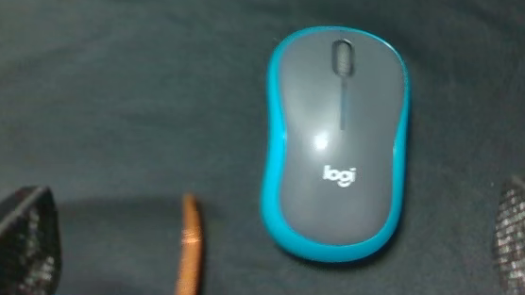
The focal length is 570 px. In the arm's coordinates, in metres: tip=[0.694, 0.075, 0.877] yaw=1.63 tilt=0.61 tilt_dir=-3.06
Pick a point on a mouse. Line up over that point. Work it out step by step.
Mouse: at (337, 79)
Where the gripper would land: (258, 210)
Error right in the image ~ 0.030 m
Error up in the image ~ 0.049 m
Image right, in the arm's axes = (cos(yaw), sin(yaw)) = (cos(1.63), sin(1.63)) = (-0.059, 0.998)
Image up, in the arm's axes = (-sin(yaw), cos(yaw)) = (-0.998, -0.059)
Move = error right * image right + error up * image up = 0.030 * (-0.059, 0.998) + 0.049 * (-0.998, -0.059) = (-0.051, 0.027) m
Target = tip + move = (0.694, 0.075) + (-0.051, 0.027) = (0.643, 0.102) m
Distance to move = sqrt((-0.051)**2 + 0.027**2) = 0.058 m
Lined up before the move (within 0.02 m)? 0.058 >= 0.02, so no
